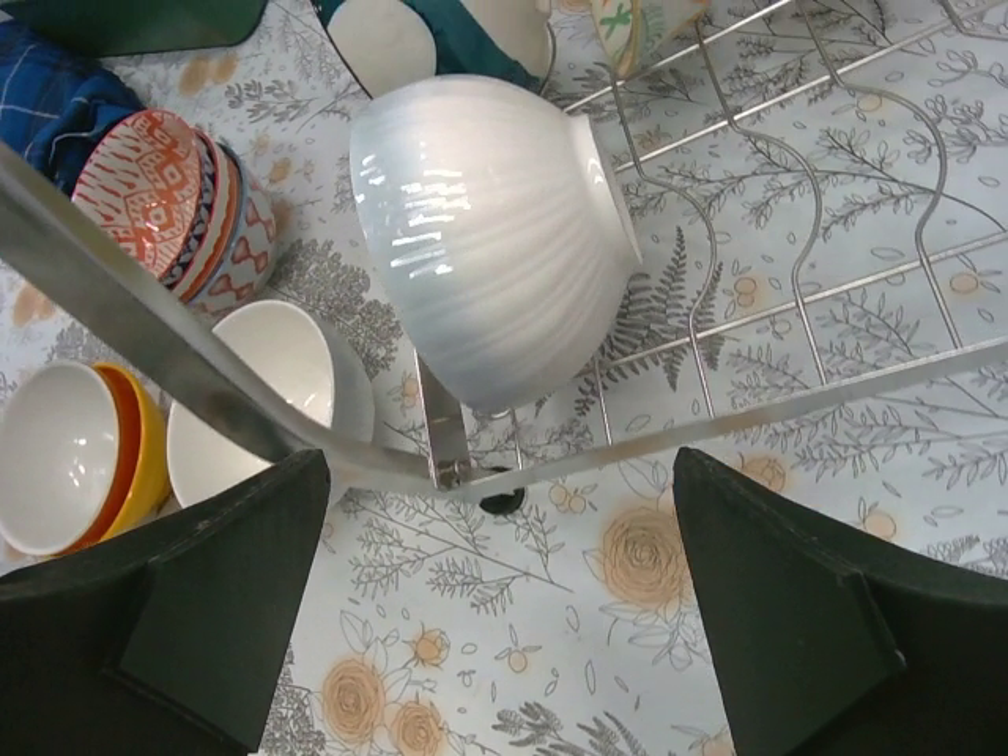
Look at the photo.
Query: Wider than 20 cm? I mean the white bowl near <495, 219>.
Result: no
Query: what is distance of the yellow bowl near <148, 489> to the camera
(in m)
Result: 0.37 m or so.
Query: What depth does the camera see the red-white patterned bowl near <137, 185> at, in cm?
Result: Roughly 39 cm.
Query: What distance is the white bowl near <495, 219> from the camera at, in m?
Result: Roughly 0.17 m.
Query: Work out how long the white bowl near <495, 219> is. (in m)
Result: Roughly 0.10 m at its longest.
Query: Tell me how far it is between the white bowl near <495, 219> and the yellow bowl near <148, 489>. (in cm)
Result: The distance is about 31 cm.
